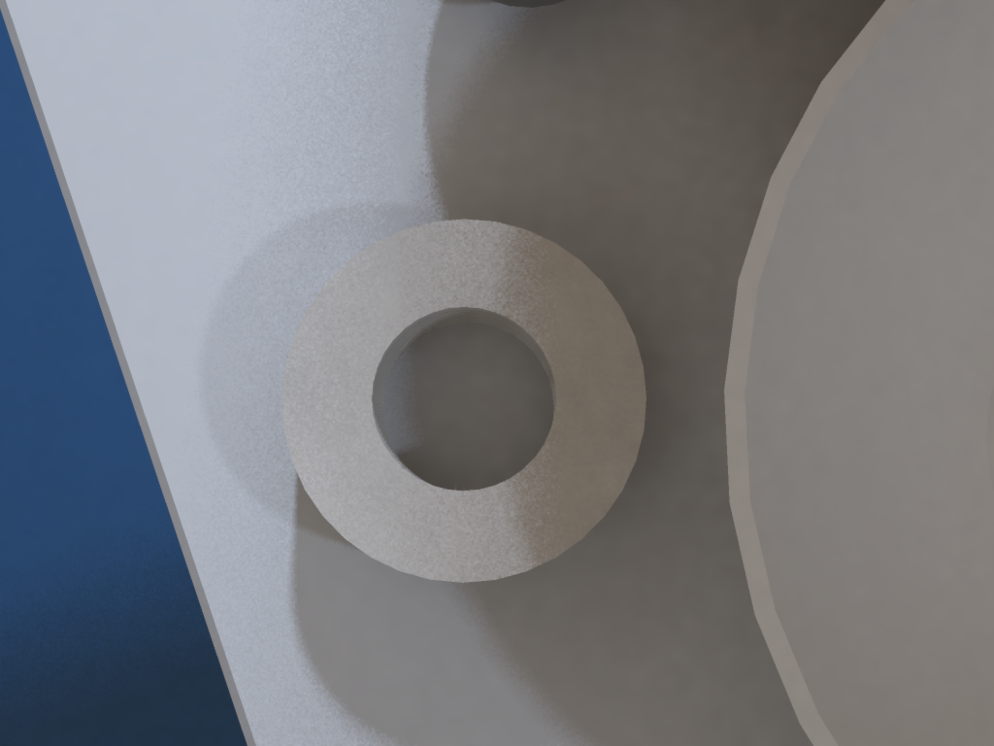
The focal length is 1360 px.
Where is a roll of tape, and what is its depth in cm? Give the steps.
Position in the image: (418, 303)
Endpoints: (335, 529), (592, 272)
Size in the image = √((592 - 335)² + (529 - 272)²) = 363 px
Physical size ≈ 6.3 cm
Depth = focal length × physical size / size in the image = 1360 × 6.3 / 363 = 23.6 cm
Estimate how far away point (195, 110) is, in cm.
26.1
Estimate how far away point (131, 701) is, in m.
1.151
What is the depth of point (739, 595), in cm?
24.9
